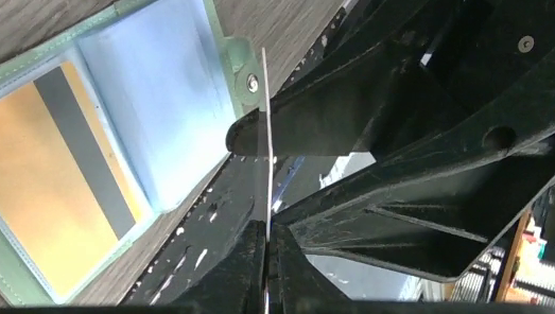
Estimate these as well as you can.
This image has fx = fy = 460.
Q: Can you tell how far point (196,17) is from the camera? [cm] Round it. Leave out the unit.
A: 23
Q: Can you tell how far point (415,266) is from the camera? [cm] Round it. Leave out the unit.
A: 17
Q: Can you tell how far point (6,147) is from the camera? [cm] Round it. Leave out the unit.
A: 16
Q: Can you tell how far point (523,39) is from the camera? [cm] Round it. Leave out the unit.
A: 17
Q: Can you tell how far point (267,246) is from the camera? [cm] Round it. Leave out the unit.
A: 12
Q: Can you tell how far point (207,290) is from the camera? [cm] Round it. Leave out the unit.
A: 9
